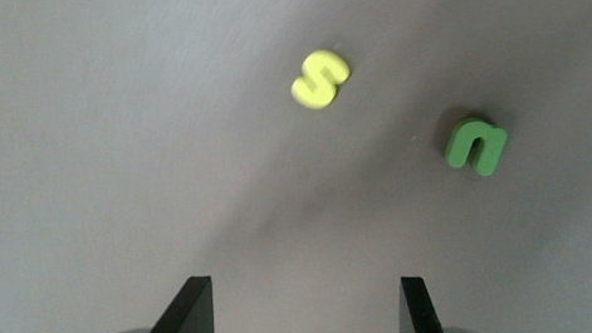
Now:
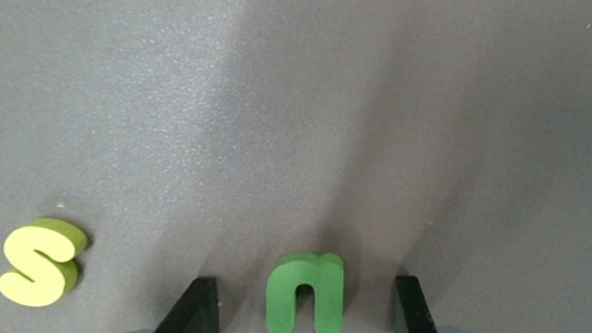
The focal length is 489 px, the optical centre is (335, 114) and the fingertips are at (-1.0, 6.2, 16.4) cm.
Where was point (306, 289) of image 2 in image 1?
[480, 141]
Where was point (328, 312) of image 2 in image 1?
[488, 160]
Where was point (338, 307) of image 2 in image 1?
[496, 157]
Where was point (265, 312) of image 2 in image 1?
[450, 149]
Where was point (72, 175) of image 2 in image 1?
[348, 25]
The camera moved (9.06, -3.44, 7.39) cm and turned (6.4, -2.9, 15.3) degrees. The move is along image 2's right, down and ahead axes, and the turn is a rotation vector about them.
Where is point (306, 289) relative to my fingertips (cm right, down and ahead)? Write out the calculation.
Same point in image 1: (480, 141)
Lens distortion: small
Corrected for the turn = (480, 141) rotated by (-6.4, 2.9, -15.3) degrees = (518, 153)
Parallax in x = 518 - 306 = 212 px
Pixels from centre = 518 - 335 = 183 px
Depth = (focal length × move right - pixels from centre × move ahead) / parallax = (489 × 9.06 - 183 × 7.39) / 212 = (4430.34 - 1352.37) / 212 = 3077.97 / 212 = 14.5 cm
Right of the camera = (x - centre x) × depth / focal length = (306 - 335) × 14.5 / 489 = -0.9 cm
Down from the camera = (y - centre y) × depth / focal length = (289 - 114) × 14.5 / 489 = 5.2 cm
Offset = (right, down, depth) - fingertips = (-0.9, 5.2, 14.5) - (-1.0, 6.2, 16.4) = (0.1, -1.0, -1.9) cm
Between the fingers? maybe
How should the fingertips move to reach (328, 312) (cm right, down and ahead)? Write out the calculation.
Same point in image 1: (488, 160)
Lens distortion: small
Corrected for the turn = (488, 160) rotated by (-6.4, 2.9, -15.3) degrees = (532, 170)
Parallax in x = 532 - 328 = 204 px
Pixels from centre = 532 - 335 = 197 px
Depth = (focal length × move right - pixels from centre × move ahead) / parallax = (489 × 9.06 - 197 × 7.39) / 204 = (4430.34 - 1455.83) / 204 = 2974.51 / 204 = 14.6 cm
Right of the camera = (x - centre x) × depth / focal length = (328 - 335) × 14.6 / 489 = -0.2 cm
Down from the camera = (y - centre y) × depth / focal length = (312 - 114) × 14.6 / 489 = 5.9 cm
Offset = (right, down, depth) - fingertips = (-0.2, 5.9, 14.6) - (-1.0, 6.2, 16.4) = (0.8, -0.3, -1.8) cm
Between the fingers? yes
